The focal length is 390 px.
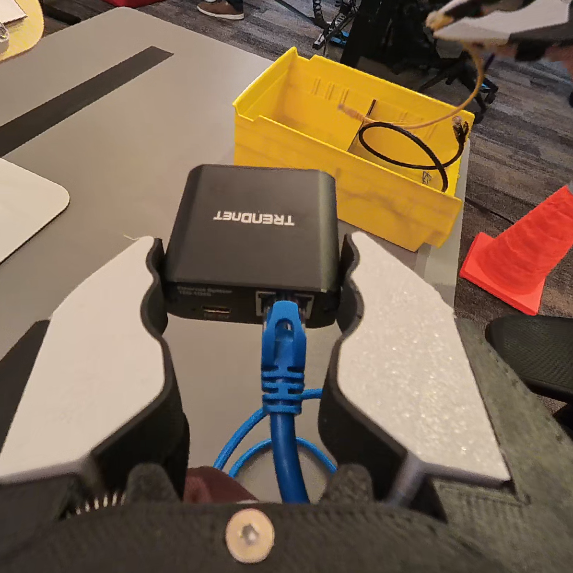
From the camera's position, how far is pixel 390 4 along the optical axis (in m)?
2.48

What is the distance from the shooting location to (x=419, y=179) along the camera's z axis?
2.013ft

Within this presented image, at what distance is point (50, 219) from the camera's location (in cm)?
39.9

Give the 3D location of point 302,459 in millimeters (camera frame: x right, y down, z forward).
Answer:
(10, 142, 331)

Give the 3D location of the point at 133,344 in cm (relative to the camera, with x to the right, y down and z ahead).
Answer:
(-3.3, 1.2, 8.0)

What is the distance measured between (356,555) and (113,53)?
802 millimetres

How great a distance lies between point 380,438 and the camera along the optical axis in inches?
2.65

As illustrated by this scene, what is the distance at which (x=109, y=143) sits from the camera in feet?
1.63

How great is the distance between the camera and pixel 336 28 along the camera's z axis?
8.486ft

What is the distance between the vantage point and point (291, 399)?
0.10m

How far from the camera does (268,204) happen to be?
0.12 m

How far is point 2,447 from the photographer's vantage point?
6.0 centimetres

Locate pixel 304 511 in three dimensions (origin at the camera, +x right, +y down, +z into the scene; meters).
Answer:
(0.002, 0.030, 0.053)
